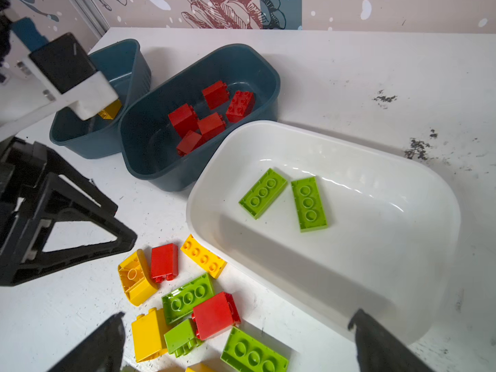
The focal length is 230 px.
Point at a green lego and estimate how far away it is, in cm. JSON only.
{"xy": [246, 354], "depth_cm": 24.0}
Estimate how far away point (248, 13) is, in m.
0.494
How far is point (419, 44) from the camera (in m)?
0.359
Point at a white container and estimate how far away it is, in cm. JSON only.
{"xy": [375, 264], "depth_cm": 24.7}
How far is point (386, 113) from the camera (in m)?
0.324
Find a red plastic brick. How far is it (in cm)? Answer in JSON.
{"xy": [215, 316], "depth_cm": 24.3}
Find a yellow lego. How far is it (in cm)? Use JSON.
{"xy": [205, 259], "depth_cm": 29.1}
